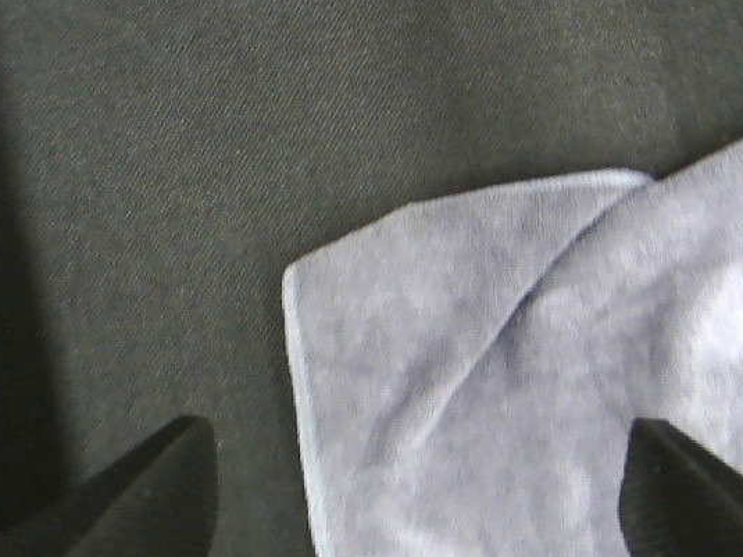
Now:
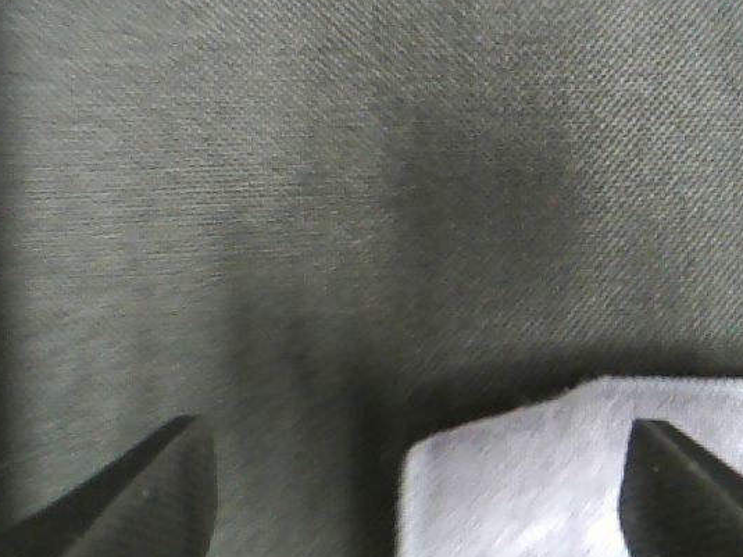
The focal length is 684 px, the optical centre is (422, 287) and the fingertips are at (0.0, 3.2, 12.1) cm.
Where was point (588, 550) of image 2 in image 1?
[415, 311]
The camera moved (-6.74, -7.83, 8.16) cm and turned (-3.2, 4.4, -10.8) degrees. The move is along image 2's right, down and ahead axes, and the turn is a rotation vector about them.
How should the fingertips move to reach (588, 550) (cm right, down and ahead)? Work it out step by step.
In image 1: (415, 311)
Lens distortion: small
With the camera's turn undone = (415, 311) rotated by (3.2, -4.4, 10.8) degrees = (362, 266)
Parallax in y = 266 - 550 = -284 px
Pixels from centre = 266 - 287 = -21 px
Depth = (focal length * move down - pixels from centre * move ahead) / parallax = (684 * (-7.83) - (-21) * 8.16) / (-284) = (-5355.72 - (-171.36)) / (-284) = -5184.36 / (-284) = 18.3 cm
Right of the camera = (x - centre x) * depth / focal length = (588 - 422) * 18.3 / 684 = 4.4 cm
Down from the camera = (y - centre y) * depth / focal length = (550 - 287) * 18.3 / 684 = 7.0 cm
Offset = (right, down, depth) - fingertips = (4.4, 7.0, 18.3) - (0.0, 3.2, 12.1) = (4.4, 3.8, 6.2) cm
Between the fingers? no
